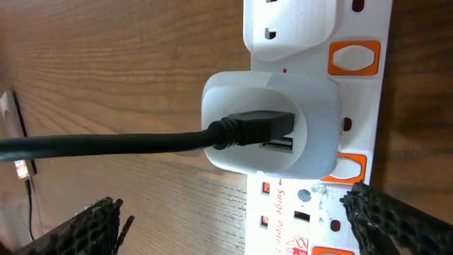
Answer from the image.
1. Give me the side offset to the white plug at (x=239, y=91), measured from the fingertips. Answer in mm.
right 7 millimeters
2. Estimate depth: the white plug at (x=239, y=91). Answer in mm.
102 millimeters
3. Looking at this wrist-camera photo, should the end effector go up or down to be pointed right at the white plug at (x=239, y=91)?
up
